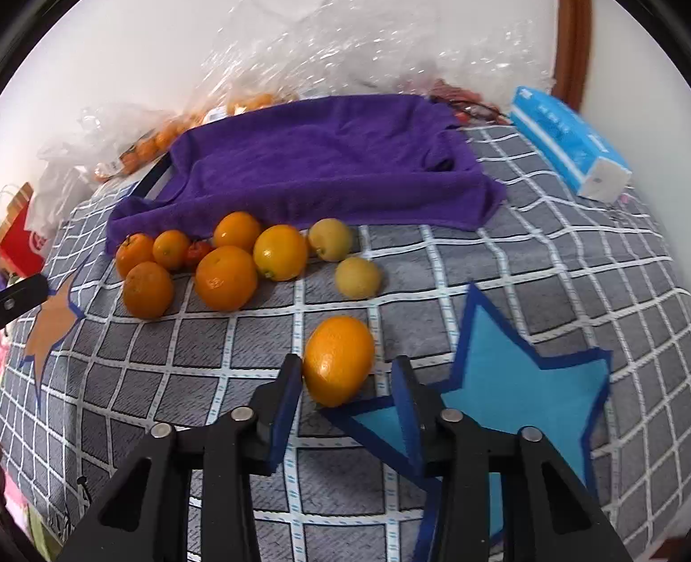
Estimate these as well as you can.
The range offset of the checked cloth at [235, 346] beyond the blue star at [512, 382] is 33 millimetres.
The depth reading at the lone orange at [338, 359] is 108 millimetres.
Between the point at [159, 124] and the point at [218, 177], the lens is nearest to the point at [218, 177].
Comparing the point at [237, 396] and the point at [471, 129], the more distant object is the point at [471, 129].
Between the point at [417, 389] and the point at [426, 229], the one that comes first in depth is the point at [417, 389].
